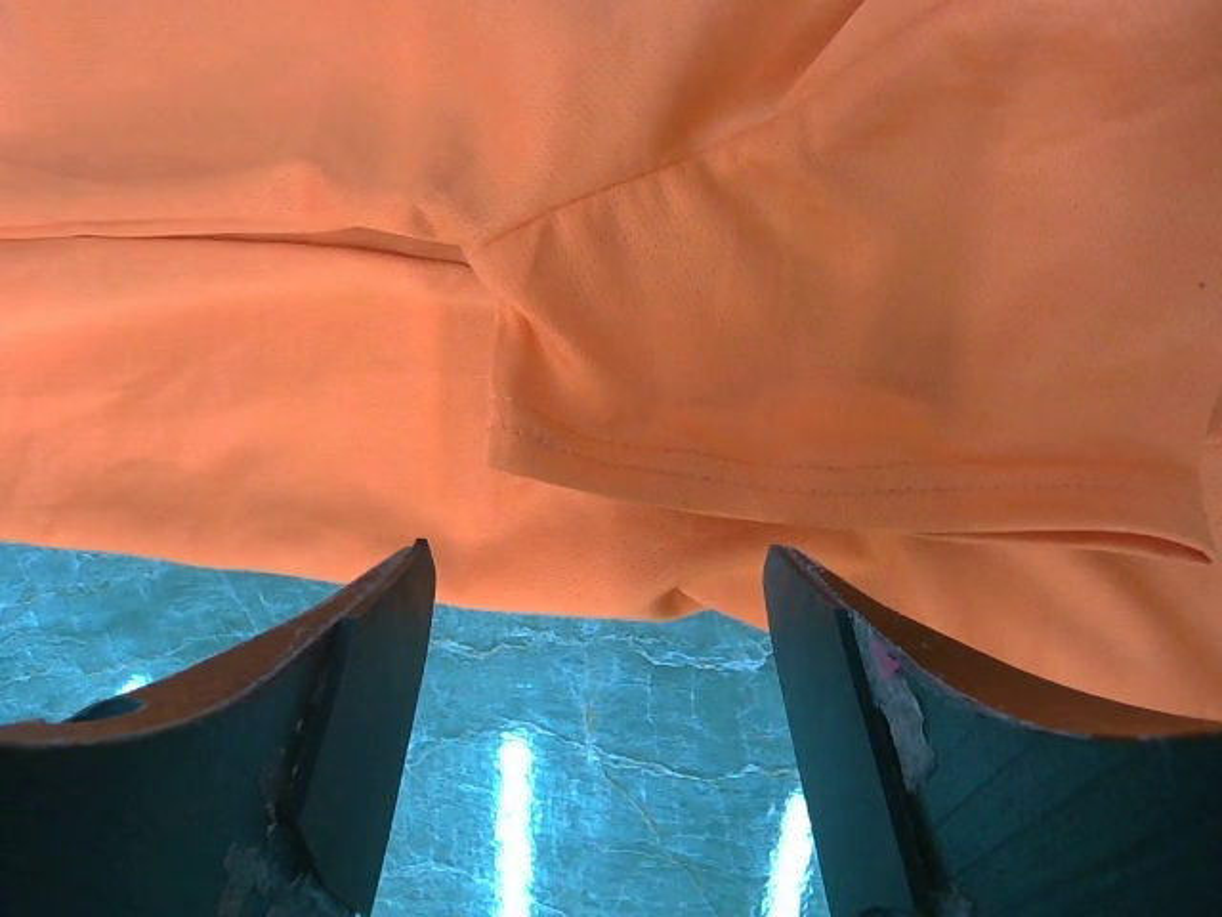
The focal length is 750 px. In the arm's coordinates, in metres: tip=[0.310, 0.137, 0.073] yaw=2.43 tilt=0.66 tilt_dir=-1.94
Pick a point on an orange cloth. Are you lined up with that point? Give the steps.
Orange cloth: pixel (600, 297)
Going straight down, the gripper lands at: (647, 493)
Offset right in the image ≈ -0.007 m
Offset up in the image ≈ 0.051 m
Image right, in the arm's axes = (cos(yaw), sin(yaw)) = (cos(2.43), sin(2.43)) = (-0.757, 0.653)
Image up, in the arm's axes = (-sin(yaw), cos(yaw)) = (-0.653, -0.757)
Move = offset right × image right + offset up × image up = -0.007 × (-0.757, 0.653) + 0.051 × (-0.653, -0.757) = (-0.028, -0.043) m
Goal = tip + move = (0.310, 0.137) + (-0.028, -0.043) = (0.282, 0.094) m
Distance to move = √((-0.028)² + (-0.043)²) = 0.051 m
Lined up (within 0.02 m)? 0.051 ≥ 0.02, so no
